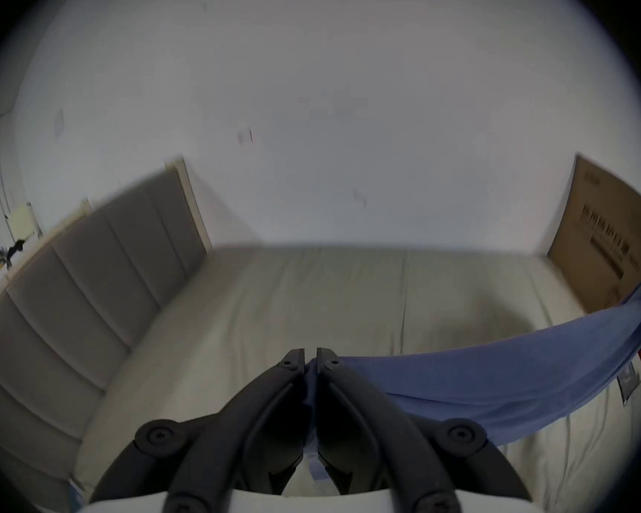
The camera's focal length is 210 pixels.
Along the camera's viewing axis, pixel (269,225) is 70.1 cm out.
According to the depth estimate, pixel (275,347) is 38.8 cm from the camera.
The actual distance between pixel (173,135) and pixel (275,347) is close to 73.9 cm.
